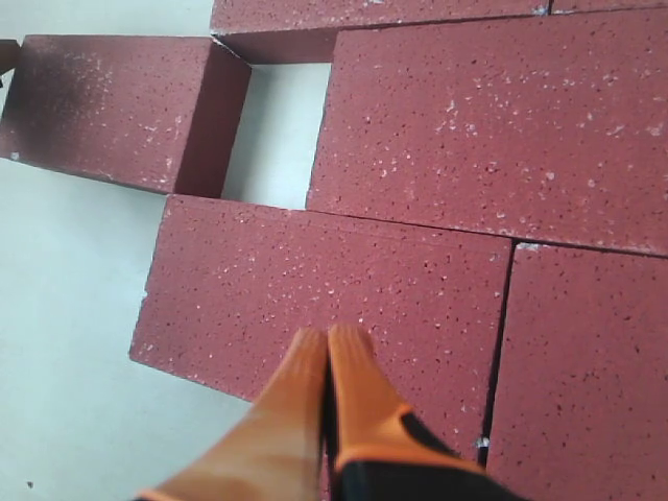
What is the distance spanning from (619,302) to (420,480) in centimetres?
21.2

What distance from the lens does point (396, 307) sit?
0.28m

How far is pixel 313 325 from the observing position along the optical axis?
30.5 cm

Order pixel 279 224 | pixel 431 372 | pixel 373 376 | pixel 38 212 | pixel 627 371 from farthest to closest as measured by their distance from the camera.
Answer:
1. pixel 38 212
2. pixel 279 224
3. pixel 431 372
4. pixel 627 371
5. pixel 373 376

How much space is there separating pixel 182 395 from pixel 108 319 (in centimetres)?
10.7

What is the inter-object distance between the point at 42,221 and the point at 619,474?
518mm

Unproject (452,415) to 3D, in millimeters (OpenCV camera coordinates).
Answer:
(60, 94, 262)

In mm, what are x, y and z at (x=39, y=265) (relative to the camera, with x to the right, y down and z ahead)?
(-287, 35, 507)

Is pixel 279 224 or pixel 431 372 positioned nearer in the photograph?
pixel 431 372

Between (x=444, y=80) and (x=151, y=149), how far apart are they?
0.23m

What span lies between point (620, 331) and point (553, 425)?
53mm

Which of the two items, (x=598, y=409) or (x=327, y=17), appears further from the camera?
(x=327, y=17)

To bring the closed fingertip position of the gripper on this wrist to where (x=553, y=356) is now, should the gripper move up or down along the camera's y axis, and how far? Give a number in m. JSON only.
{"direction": "down", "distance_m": 0.028}

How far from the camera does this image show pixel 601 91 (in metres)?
0.26

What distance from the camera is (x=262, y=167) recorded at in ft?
1.31

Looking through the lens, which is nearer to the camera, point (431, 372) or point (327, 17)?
point (431, 372)

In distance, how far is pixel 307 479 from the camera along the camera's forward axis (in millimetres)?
62

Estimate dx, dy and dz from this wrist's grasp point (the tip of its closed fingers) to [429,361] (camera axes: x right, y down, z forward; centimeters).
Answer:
(5.1, 3.7, 15.1)

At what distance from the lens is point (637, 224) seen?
0.785 feet

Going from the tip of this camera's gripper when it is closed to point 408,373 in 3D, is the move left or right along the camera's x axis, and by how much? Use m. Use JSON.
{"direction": "right", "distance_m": 0.041}

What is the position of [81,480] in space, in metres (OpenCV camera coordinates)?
(-0.210, 0.210, 0.434)

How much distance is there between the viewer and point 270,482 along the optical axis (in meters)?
0.06

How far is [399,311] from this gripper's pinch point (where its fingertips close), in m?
0.17

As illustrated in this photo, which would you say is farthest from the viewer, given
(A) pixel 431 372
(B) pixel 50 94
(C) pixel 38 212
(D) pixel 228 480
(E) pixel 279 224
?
(C) pixel 38 212

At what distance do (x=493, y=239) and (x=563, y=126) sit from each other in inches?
2.60

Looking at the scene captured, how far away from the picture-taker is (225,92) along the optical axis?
15.82 inches

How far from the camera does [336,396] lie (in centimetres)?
8.7
